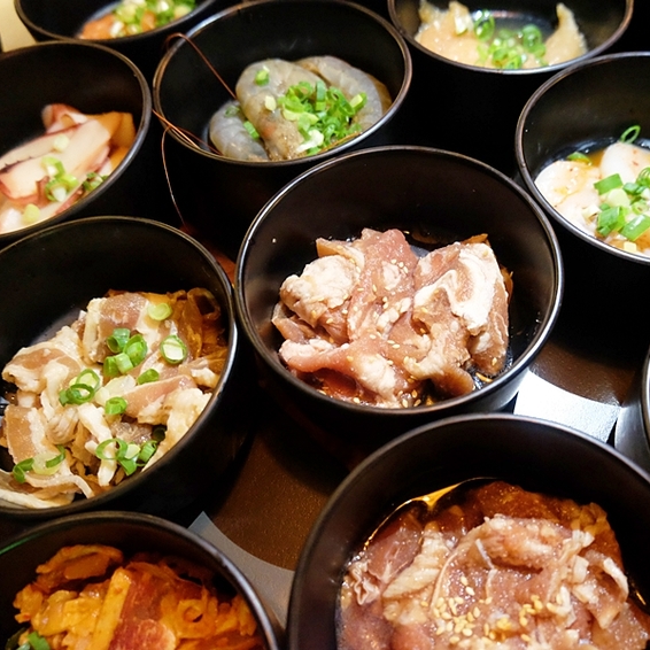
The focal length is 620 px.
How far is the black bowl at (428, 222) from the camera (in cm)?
27.7
